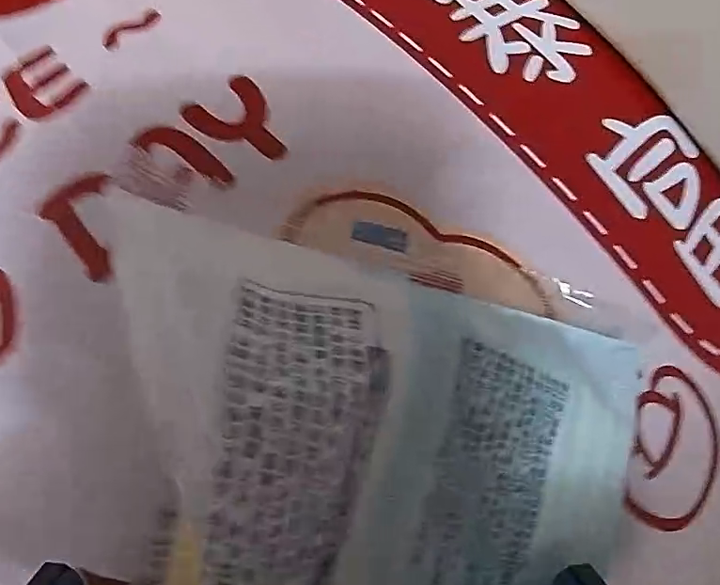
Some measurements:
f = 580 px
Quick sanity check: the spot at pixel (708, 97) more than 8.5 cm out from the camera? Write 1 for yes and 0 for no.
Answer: 1
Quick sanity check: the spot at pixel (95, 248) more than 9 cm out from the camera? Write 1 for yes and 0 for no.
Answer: 1
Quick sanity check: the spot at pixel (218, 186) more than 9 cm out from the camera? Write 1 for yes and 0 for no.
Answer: 1
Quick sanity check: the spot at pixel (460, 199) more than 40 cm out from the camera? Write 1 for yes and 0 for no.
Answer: 0
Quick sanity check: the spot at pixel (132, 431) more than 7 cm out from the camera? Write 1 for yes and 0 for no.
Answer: 1
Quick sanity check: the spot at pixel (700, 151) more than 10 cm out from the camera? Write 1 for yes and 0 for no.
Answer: 1
